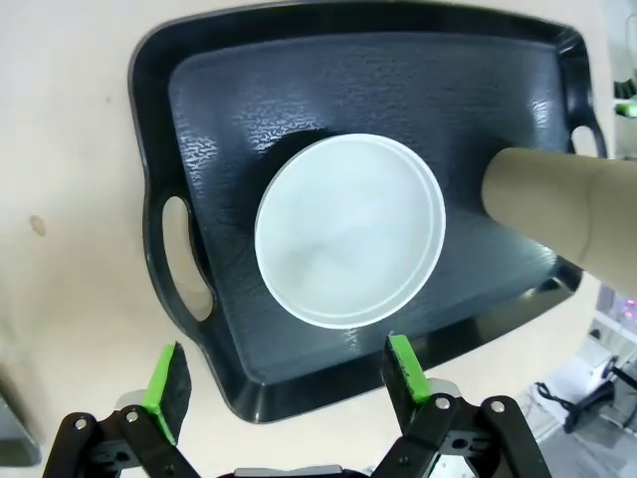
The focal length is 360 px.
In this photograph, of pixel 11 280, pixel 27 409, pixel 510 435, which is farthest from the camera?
pixel 27 409

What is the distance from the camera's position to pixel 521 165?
234 mm

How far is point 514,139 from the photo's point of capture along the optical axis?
10.76 inches

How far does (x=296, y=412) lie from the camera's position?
10.49 inches

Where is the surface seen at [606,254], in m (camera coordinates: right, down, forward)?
(0.167, 0.006, 0.160)

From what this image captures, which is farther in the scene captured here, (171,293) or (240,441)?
(240,441)

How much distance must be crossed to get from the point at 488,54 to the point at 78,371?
41.8 centimetres

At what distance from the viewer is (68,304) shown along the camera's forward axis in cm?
21.6

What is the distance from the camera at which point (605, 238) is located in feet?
0.52

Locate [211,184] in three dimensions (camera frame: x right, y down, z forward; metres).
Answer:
(-0.066, -0.038, 0.220)

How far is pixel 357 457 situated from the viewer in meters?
0.35

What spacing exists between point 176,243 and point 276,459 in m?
0.24

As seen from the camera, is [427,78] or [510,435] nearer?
[510,435]

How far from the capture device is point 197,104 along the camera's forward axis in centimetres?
20.2

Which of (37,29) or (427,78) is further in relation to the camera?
(427,78)

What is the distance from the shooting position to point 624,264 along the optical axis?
147 mm

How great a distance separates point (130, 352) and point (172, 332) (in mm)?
39

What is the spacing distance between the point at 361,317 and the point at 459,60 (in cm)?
20.4

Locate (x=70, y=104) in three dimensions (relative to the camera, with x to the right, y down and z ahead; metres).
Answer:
(-0.155, -0.089, 0.179)

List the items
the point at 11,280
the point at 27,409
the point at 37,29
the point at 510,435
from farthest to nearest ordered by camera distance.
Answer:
the point at 27,409
the point at 11,280
the point at 37,29
the point at 510,435

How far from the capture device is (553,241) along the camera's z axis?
209 millimetres

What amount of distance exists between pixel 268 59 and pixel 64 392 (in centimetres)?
30.4

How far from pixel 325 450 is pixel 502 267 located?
254 mm
